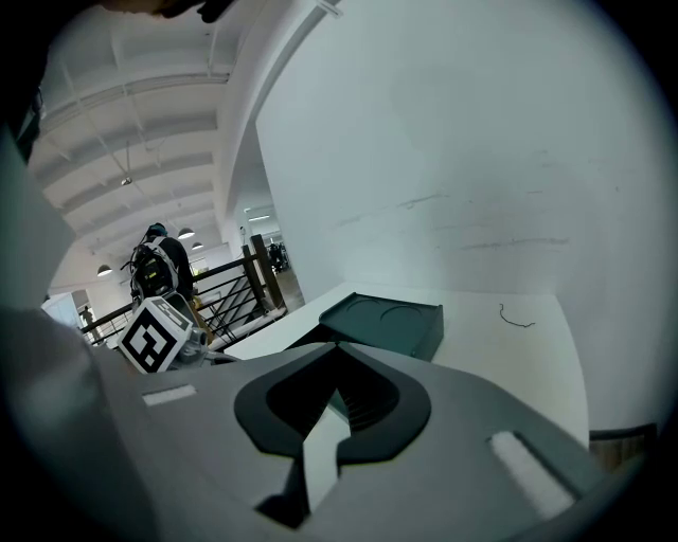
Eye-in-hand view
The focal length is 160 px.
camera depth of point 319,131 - 57 centimetres
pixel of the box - 387,324
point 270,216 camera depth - 429 centimetres
